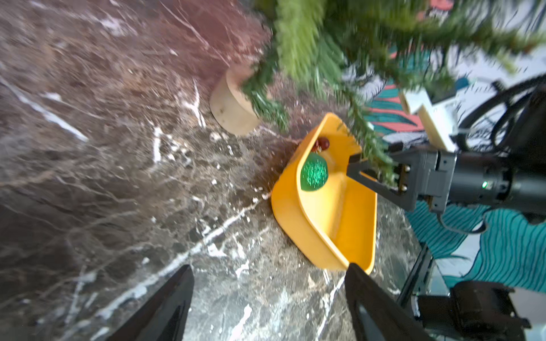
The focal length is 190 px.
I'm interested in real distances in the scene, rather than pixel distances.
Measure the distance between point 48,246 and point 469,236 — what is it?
0.863 metres

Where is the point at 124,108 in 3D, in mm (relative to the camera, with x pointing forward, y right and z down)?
(192, -144, -54)

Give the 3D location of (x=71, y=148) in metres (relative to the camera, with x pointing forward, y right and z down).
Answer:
(0.154, -0.158, -0.013)

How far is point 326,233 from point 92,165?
1.010ft

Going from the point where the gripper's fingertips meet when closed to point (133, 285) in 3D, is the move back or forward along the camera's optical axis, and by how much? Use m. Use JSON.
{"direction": "forward", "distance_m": 0.052}

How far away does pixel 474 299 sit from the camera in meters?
0.315

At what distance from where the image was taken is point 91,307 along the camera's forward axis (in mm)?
130

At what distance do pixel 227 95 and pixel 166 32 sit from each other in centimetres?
13.0

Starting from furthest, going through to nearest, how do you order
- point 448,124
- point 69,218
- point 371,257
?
point 371,257 > point 448,124 > point 69,218

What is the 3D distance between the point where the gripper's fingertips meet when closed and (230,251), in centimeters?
12.3

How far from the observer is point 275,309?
0.212m

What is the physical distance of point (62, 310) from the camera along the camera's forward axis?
12.2 centimetres

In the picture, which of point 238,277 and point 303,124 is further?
point 303,124

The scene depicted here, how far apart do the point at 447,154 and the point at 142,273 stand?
305 millimetres

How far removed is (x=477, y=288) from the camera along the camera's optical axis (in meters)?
0.323

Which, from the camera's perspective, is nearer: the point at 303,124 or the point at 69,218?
the point at 69,218

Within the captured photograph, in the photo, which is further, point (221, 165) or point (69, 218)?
point (221, 165)

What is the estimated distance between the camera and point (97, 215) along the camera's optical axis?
0.489 feet

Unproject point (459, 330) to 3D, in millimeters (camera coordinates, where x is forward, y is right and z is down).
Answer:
(324, 323, 263)

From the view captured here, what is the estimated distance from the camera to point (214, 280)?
0.185 metres

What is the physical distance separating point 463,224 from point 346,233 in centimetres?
51.9

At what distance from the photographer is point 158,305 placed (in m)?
0.069

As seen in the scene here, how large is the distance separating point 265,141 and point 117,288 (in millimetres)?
234

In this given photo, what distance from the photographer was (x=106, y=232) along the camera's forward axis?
14.9 centimetres

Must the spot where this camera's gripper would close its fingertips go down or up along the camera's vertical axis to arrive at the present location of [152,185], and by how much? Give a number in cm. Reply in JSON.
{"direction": "up", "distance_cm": 3.3}

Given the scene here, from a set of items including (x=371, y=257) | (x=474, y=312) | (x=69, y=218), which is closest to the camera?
(x=69, y=218)

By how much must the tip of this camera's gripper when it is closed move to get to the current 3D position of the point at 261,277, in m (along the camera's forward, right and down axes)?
(0.121, -0.008, 0.068)
